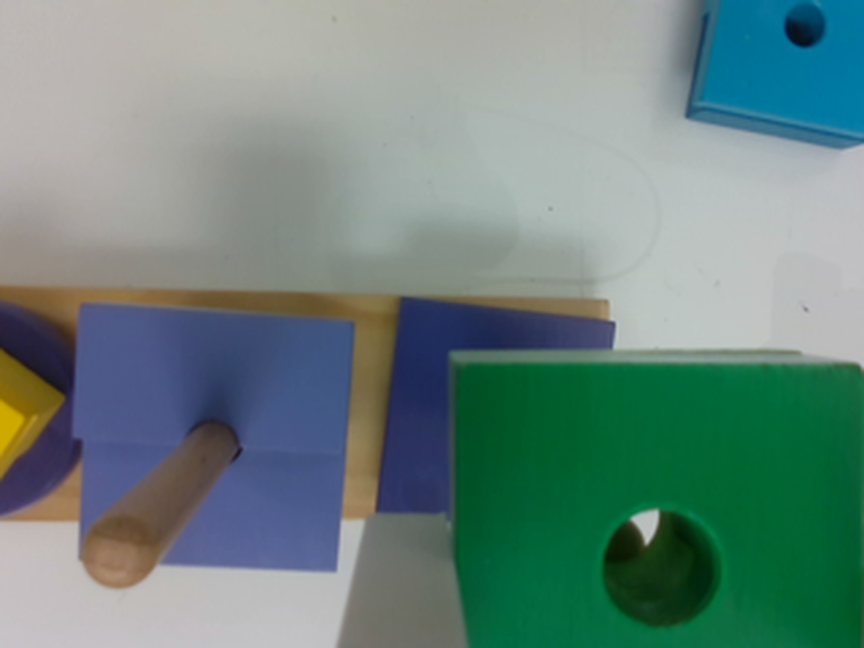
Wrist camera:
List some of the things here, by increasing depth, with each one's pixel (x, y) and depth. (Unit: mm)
1. purple square block: [147, 376], 237 mm
2. yellow block: [28, 403], 263 mm
3. purple round block: [39, 471], 286 mm
4. purple square block: [417, 446], 300 mm
5. wooden peg board: [373, 317], 313 mm
6. blue block with hole: [792, 68], 315 mm

